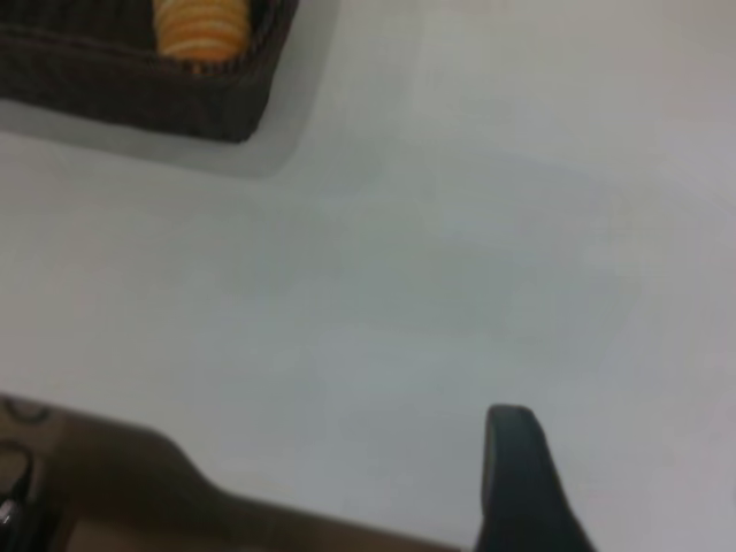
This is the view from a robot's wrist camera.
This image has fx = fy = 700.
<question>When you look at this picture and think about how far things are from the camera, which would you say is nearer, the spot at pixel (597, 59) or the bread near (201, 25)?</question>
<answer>The bread near (201, 25) sits closer.</answer>
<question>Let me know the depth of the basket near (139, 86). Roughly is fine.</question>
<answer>17 in, roughly.</answer>
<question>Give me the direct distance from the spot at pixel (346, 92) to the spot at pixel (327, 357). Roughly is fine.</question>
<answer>8 in or so.</answer>
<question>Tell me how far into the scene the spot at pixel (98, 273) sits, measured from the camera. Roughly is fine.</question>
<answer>Estimated at 18 in.</answer>
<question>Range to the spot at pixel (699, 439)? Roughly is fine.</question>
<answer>Roughly 17 in from the viewpoint.</answer>
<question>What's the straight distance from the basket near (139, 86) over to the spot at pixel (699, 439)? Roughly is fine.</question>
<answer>It's about 16 in.</answer>
